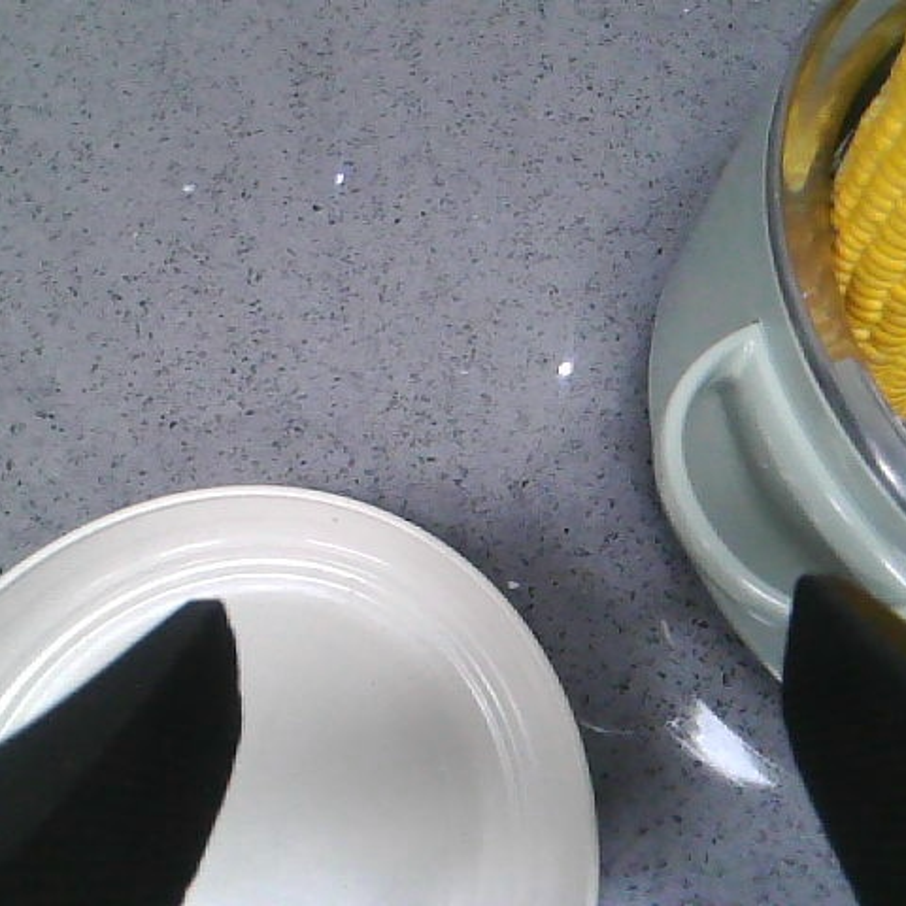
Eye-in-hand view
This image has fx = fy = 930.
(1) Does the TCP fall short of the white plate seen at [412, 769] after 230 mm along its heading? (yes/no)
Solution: no
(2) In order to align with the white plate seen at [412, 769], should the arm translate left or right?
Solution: left
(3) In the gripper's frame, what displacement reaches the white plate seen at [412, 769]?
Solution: 25 mm to the left, 126 mm down, 117 mm forward
